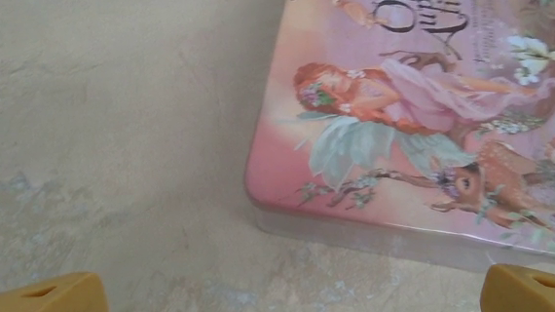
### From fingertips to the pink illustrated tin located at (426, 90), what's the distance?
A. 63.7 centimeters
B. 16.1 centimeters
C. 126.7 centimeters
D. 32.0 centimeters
B

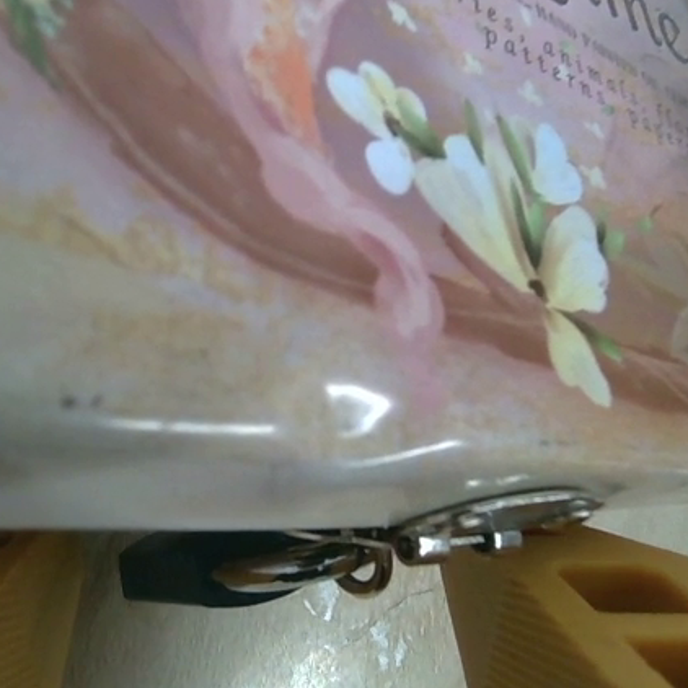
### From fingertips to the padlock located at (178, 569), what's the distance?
1.4 centimeters

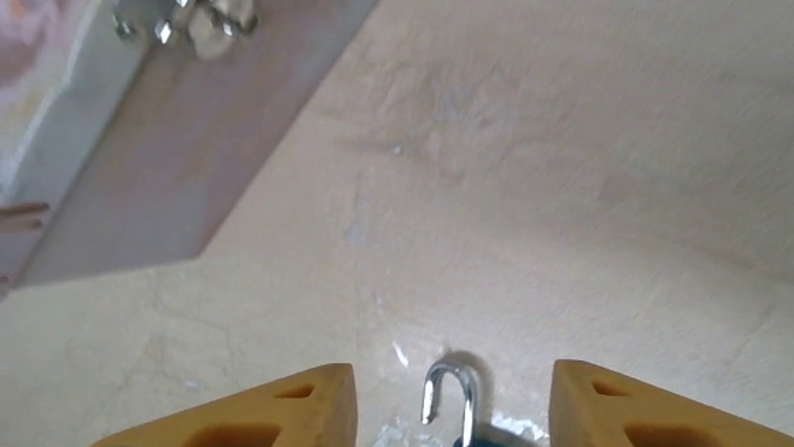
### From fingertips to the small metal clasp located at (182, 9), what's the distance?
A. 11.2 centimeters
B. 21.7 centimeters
A

